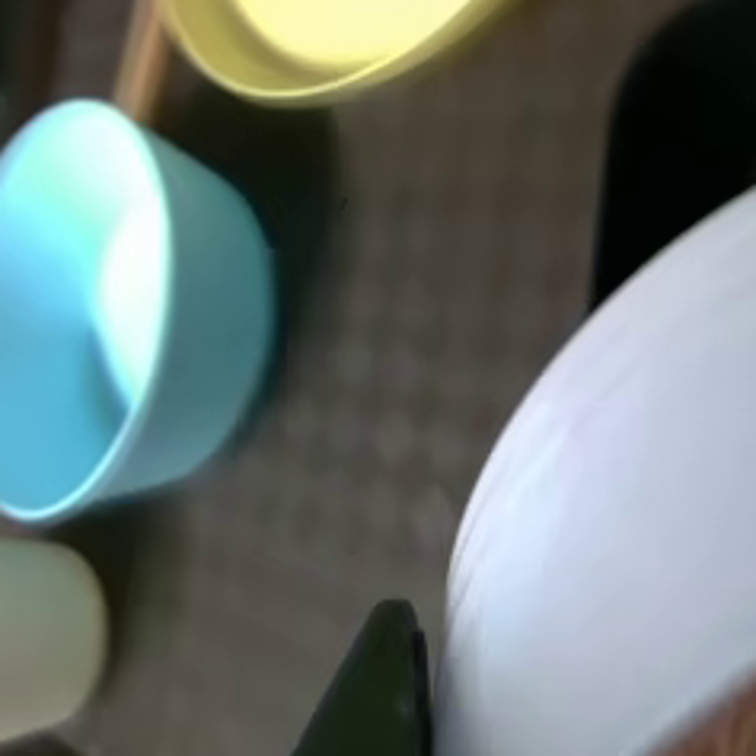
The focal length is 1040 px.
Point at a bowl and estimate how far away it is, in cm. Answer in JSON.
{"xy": [110, 301], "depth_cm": 34.5}
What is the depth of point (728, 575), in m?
0.063
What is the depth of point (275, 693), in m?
0.276
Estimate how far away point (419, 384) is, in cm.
25.7
